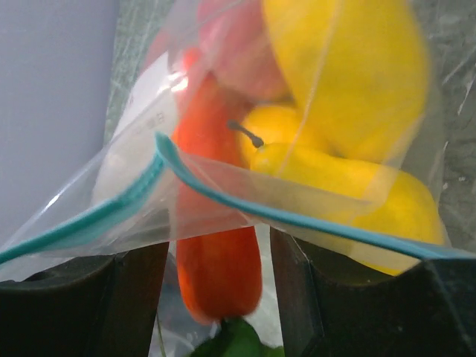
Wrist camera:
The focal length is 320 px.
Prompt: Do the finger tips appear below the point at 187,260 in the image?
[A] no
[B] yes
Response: A

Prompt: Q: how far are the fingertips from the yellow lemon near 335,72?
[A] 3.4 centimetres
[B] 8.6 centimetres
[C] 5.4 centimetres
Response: B

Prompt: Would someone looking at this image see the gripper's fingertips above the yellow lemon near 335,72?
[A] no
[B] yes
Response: A

